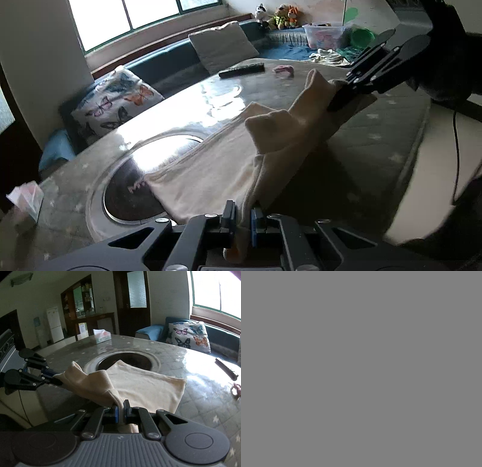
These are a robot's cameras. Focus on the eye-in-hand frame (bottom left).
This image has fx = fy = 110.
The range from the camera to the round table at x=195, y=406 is 24.9cm.
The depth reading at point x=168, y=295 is 147.5cm.
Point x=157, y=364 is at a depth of 44.8cm.
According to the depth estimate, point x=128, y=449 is 4.6cm from the camera.
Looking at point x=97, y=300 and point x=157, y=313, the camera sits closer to point x=157, y=313.
